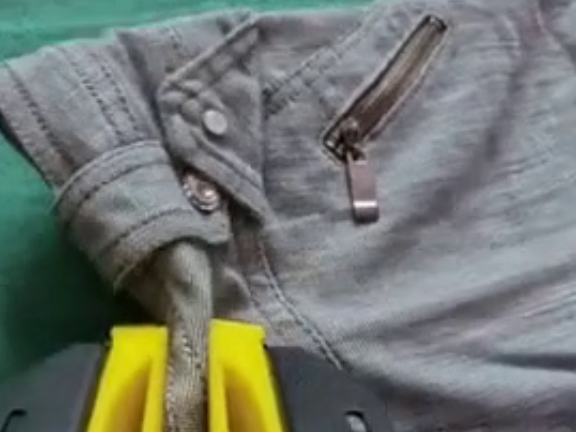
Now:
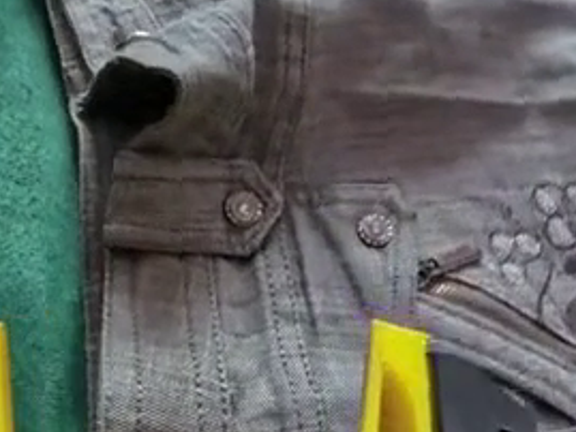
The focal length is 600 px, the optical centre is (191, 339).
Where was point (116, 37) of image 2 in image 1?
out of view
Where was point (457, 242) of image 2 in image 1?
out of view
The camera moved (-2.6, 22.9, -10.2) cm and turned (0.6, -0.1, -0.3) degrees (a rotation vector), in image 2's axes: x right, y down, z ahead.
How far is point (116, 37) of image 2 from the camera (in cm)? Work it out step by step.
Match in image 1: out of view, so can't triangulate
Estimated depth ≈ 29.9 cm
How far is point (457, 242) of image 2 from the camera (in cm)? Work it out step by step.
Match in image 1: out of view, so can't triangulate
Estimated depth ≈ 27.9 cm
